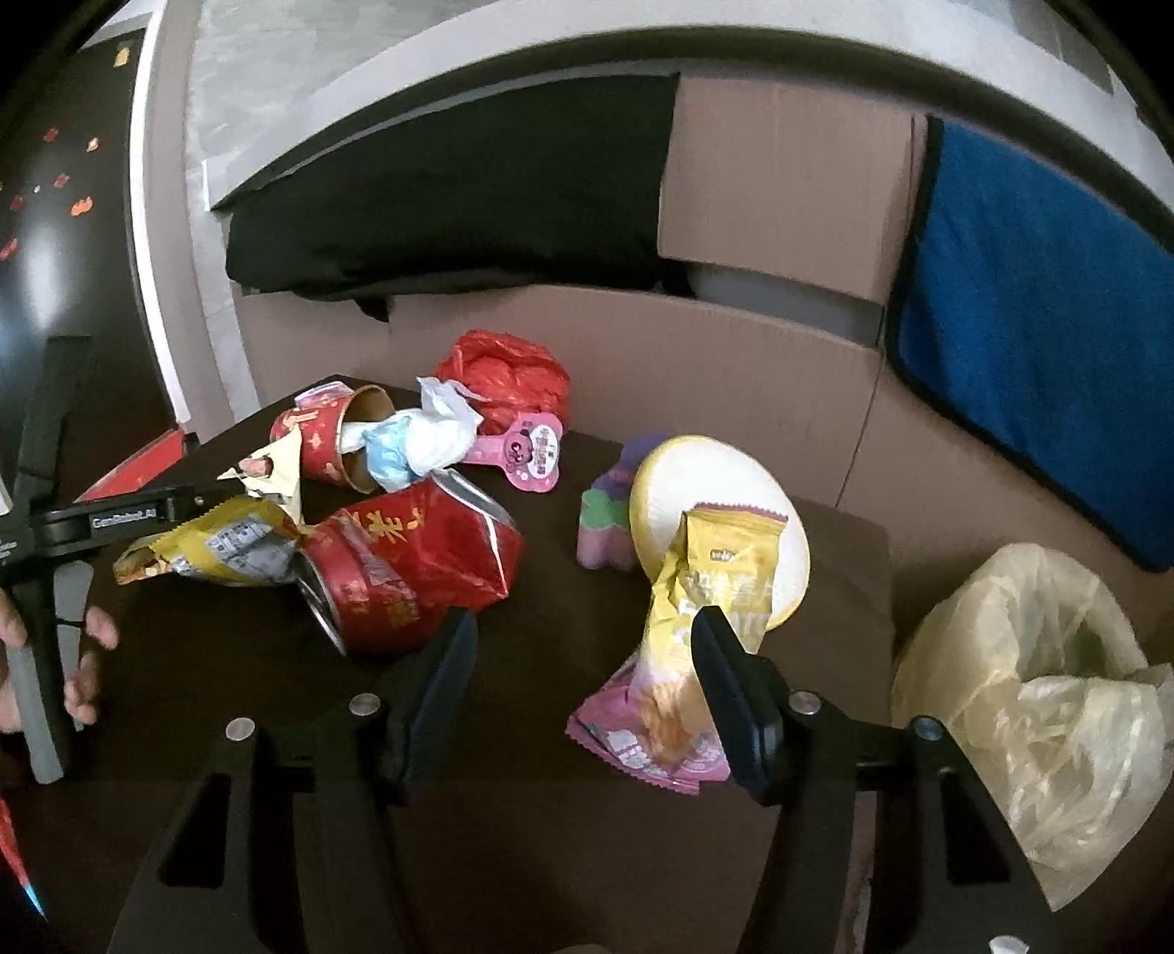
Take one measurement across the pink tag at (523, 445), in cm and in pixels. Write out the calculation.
Physical size ≈ 4.7 cm
Edge pixels: (507, 478), (539, 413)
Size in the image = √((539 − 507)² + (478 − 413)²) = 72 px
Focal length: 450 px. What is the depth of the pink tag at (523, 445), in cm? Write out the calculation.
Distance = focal length × physical size ÷ size in the image = 450 × 4.7 ÷ 72 = 29.4 cm
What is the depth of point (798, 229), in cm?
20.7
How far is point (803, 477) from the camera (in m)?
0.29
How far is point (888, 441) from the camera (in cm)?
24.4
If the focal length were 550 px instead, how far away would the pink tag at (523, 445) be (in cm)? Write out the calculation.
Distance = focal length × physical size ÷ size in the image = 550 × 4.7 ÷ 72 = 35.9 cm
